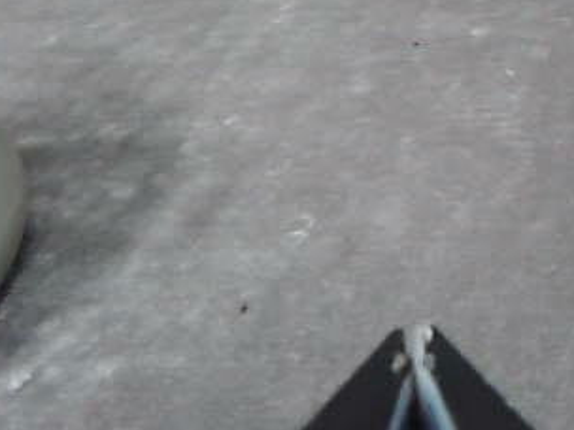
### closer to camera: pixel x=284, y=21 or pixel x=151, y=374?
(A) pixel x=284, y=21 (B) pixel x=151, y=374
(B) pixel x=151, y=374

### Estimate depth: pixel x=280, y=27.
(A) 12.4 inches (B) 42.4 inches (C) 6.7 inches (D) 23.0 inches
(D) 23.0 inches

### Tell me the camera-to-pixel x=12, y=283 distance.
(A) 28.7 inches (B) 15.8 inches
(B) 15.8 inches

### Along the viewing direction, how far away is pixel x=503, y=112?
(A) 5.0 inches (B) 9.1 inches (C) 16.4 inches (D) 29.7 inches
(C) 16.4 inches

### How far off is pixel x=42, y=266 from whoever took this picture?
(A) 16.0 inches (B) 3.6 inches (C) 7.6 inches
(A) 16.0 inches

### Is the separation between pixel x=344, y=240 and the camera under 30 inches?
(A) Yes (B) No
(A) Yes

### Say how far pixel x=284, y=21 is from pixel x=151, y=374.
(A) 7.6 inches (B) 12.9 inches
(B) 12.9 inches

